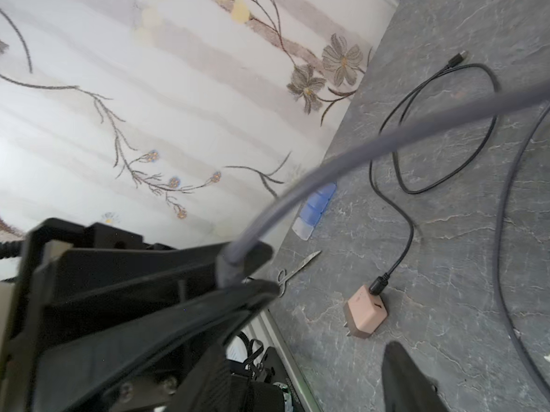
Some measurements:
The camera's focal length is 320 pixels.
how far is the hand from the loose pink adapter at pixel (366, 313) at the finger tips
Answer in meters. 0.303 m
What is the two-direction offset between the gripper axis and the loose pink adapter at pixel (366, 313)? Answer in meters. 0.078 m right, 0.205 m down
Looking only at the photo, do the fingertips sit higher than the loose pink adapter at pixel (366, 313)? no
